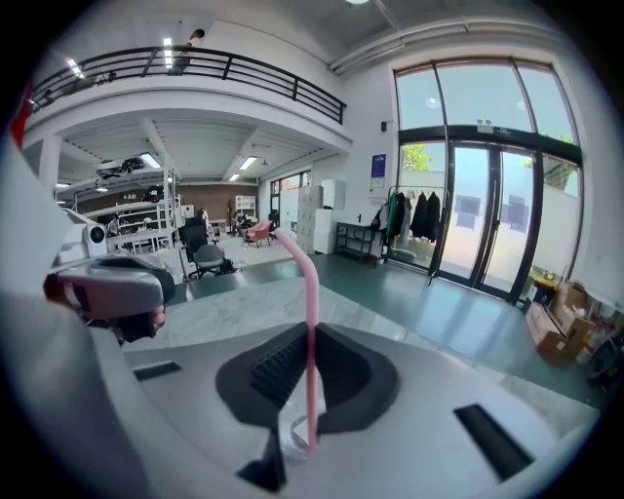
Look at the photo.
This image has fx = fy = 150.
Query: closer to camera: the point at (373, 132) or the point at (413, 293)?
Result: the point at (413, 293)
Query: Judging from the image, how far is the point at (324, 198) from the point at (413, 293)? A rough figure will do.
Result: approx. 9 ft
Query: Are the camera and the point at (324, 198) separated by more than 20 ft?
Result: no
